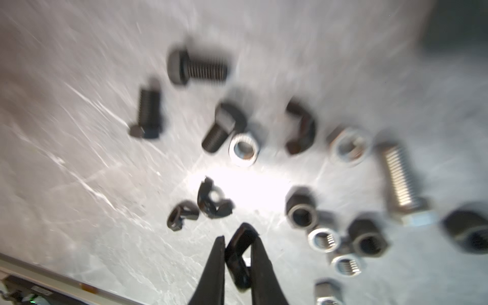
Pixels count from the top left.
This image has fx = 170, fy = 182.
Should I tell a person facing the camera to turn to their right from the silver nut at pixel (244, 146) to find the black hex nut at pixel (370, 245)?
no
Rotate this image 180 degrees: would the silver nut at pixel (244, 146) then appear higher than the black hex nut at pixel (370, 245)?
no
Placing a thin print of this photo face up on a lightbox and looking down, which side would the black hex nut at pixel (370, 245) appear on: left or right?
right
